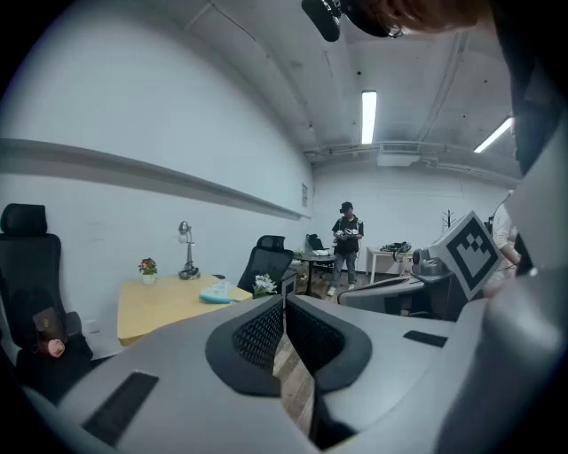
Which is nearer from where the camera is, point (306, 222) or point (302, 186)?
point (302, 186)

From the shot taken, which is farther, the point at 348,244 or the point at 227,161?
the point at 348,244

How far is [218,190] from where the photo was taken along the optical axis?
1.329m

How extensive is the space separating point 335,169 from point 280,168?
2322 mm

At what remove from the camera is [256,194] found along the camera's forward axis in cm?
167.3

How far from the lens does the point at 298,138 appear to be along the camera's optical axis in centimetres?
274.9

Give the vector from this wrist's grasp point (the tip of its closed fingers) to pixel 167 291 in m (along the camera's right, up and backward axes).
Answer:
(-0.639, -0.288, -0.433)

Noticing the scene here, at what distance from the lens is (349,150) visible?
2.960 metres

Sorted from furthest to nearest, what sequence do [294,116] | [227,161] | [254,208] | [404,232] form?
[404,232] → [294,116] → [254,208] → [227,161]

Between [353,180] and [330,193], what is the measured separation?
2.559ft

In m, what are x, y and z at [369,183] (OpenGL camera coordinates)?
(2.396, 1.247, -3.294)

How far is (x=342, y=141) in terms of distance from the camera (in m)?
2.789

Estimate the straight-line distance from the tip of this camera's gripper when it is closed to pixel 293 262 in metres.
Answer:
2.746

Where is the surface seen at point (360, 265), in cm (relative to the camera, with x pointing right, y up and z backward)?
(207.6, -102.2, -328.2)

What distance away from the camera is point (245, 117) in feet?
4.521

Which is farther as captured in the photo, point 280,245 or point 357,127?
point 357,127

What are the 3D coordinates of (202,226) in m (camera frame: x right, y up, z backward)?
(-0.795, 0.015, -1.185)

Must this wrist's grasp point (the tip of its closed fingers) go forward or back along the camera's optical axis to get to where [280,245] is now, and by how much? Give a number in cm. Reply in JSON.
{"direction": "forward", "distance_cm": 123.8}

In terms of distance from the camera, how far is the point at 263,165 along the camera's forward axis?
1.786 metres

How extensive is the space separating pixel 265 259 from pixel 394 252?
96.72 inches

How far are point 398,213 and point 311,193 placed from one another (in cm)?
248.6

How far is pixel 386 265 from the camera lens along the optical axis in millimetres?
2895

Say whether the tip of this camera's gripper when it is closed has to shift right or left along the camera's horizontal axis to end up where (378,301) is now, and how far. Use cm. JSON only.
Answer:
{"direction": "right", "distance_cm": 9.0}

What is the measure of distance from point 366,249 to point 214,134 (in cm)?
394.0

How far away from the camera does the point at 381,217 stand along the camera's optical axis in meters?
3.147

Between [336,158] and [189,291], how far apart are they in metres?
4.502

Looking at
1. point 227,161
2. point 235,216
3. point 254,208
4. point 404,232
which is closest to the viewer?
point 227,161
